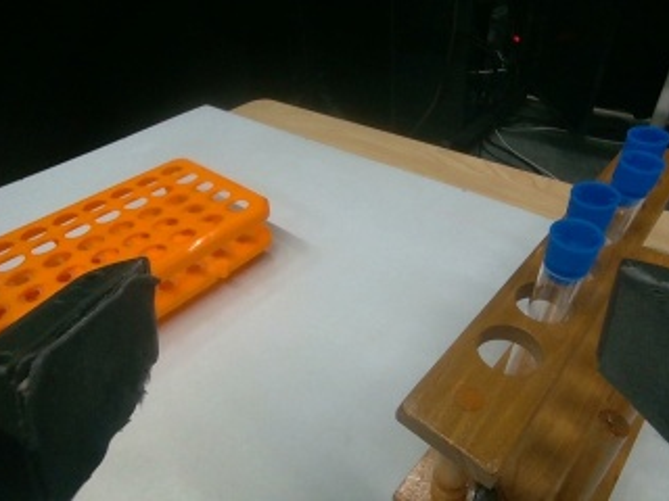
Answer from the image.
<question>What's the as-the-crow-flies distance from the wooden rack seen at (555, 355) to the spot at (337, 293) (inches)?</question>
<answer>About 6.8 inches.</answer>
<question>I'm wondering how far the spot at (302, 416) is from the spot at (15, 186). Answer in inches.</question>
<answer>About 16.8 inches.</answer>
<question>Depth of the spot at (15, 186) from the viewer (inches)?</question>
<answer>About 18.7 inches.</answer>
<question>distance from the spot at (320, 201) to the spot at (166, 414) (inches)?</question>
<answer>About 8.9 inches.</answer>
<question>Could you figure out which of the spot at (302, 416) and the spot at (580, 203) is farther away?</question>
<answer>The spot at (302, 416).</answer>
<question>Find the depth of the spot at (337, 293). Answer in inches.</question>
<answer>About 12.4 inches.</answer>
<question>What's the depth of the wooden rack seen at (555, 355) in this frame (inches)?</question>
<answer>About 6.3 inches.</answer>
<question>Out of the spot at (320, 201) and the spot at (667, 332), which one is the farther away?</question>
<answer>The spot at (320, 201).</answer>
